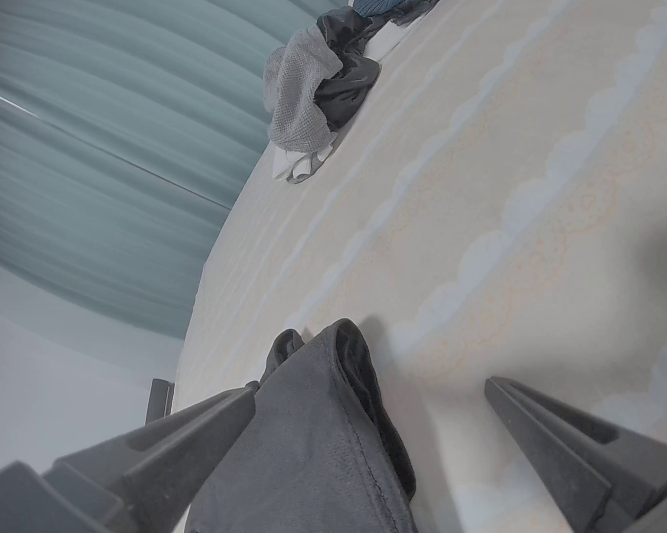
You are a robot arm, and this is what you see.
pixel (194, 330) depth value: 84.4 cm
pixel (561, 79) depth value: 7.4 cm
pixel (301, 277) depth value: 22.5 cm
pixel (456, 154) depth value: 12.0 cm
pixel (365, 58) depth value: 27.5 cm
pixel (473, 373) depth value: 7.9 cm
